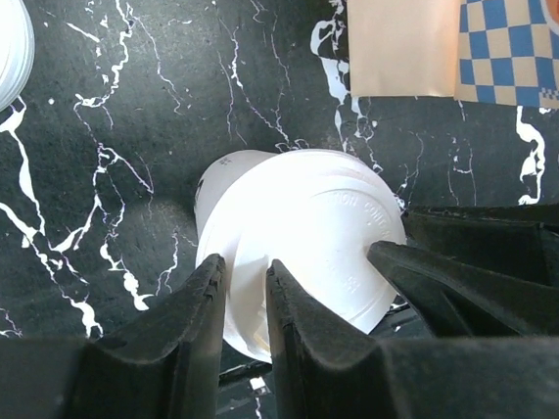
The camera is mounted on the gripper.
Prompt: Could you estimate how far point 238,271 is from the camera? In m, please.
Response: 0.15

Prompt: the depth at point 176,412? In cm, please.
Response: 6

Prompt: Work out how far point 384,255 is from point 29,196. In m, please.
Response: 0.20

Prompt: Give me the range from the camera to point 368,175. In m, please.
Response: 0.16

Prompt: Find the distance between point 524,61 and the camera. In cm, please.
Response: 17

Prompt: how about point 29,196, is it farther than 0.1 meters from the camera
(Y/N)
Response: Y

